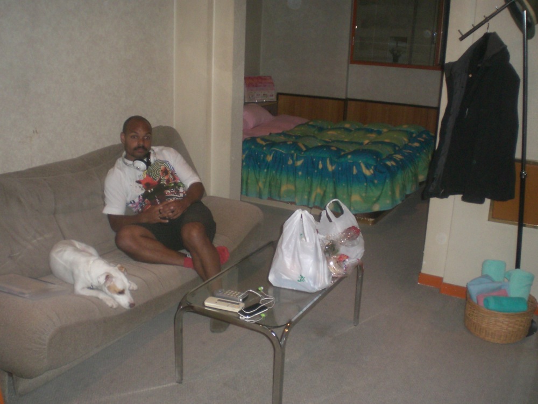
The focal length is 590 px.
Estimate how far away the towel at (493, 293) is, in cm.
319.1
